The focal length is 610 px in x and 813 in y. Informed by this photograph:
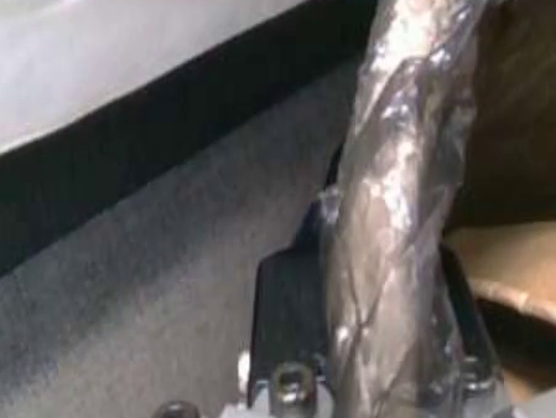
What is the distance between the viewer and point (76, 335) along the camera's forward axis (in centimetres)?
33.8

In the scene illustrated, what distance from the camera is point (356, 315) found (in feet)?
0.320

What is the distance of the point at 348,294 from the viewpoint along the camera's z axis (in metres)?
0.099

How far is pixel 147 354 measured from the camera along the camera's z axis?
362 millimetres

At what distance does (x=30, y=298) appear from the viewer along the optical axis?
12.75 inches

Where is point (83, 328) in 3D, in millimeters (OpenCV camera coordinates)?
(-108, 50, 339)

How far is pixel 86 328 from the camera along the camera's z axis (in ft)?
1.115

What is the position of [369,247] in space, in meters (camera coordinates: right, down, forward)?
(0.015, 0.005, 0.098)

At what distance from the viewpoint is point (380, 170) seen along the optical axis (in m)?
0.099

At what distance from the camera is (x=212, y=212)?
36.6 cm

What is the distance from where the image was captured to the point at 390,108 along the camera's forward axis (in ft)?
0.331

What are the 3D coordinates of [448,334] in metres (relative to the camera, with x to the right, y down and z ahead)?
(0.030, 0.017, 0.106)

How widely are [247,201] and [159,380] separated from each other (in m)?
0.097
